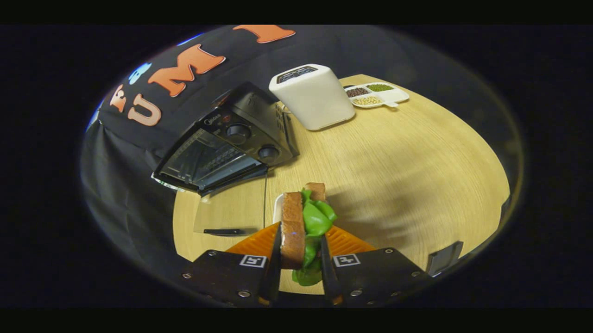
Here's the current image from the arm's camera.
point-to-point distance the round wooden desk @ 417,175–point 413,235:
9.7 centimeters
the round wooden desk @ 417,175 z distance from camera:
17.3 centimeters
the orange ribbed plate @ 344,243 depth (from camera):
9.3 centimeters
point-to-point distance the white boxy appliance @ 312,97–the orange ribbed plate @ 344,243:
25.5 centimeters
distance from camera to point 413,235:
13.8 centimeters
